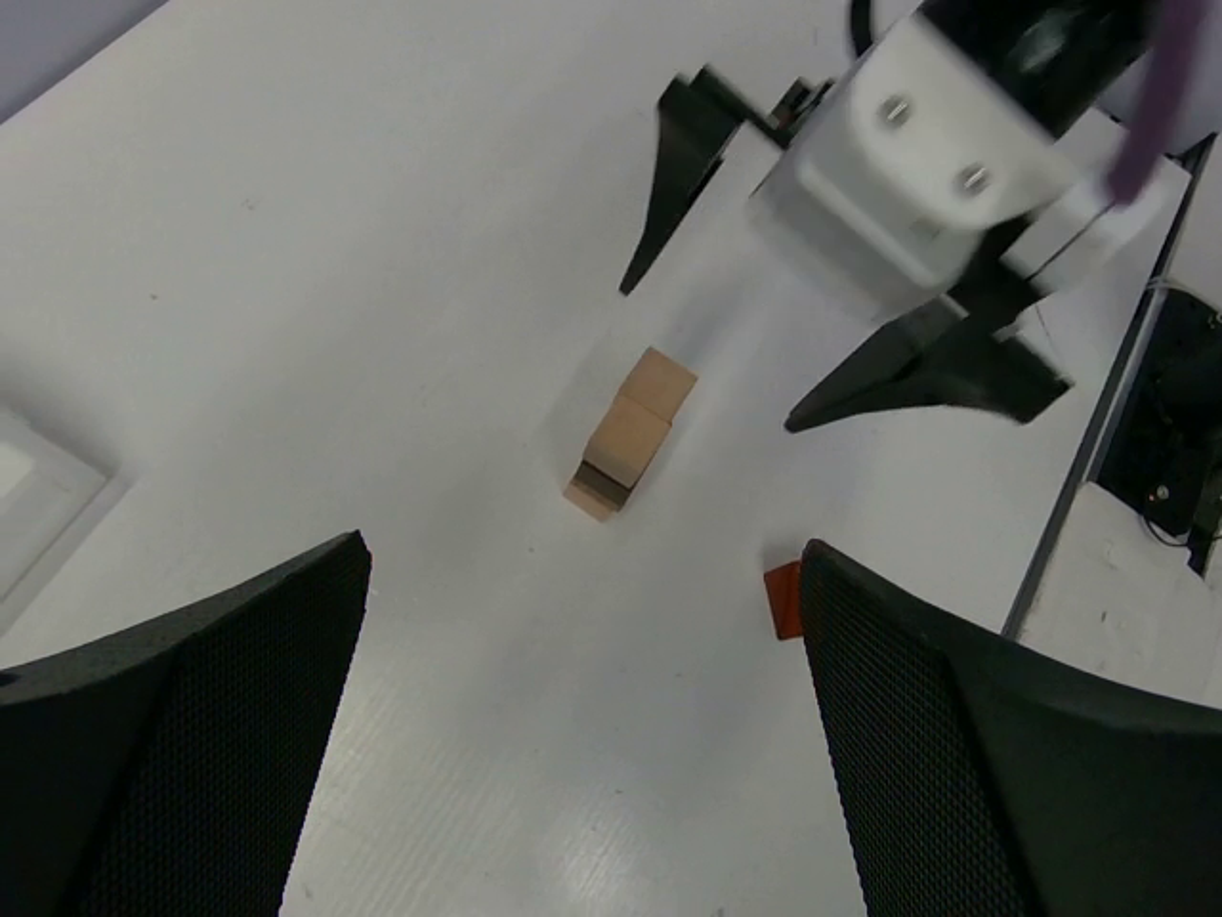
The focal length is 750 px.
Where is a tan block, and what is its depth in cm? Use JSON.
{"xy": [659, 383], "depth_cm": 37.2}
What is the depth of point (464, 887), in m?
0.382
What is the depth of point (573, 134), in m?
0.530
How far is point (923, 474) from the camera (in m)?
0.504
